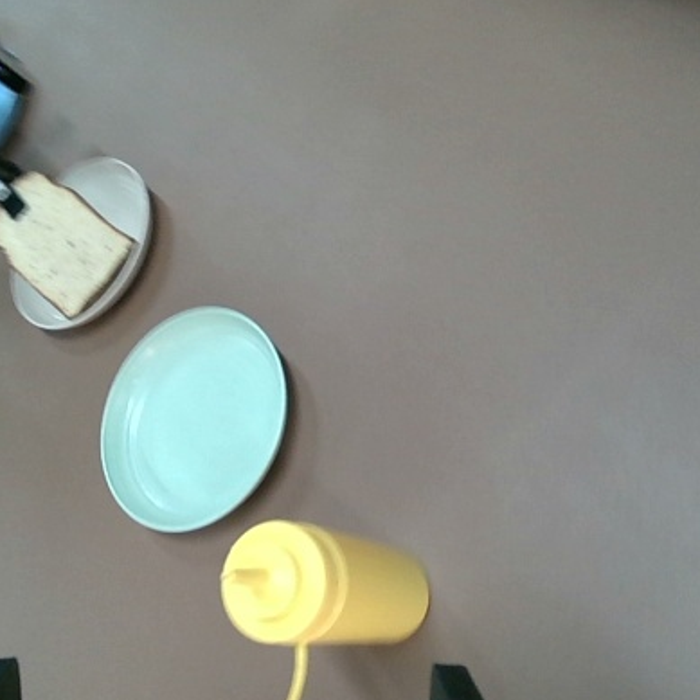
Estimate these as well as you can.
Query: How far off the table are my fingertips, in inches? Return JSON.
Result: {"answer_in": 12.9}
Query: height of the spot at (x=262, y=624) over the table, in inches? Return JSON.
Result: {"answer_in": 6.3}
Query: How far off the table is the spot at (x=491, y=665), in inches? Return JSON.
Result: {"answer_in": 0.0}
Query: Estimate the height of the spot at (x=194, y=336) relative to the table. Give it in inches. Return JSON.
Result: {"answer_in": 0.6}
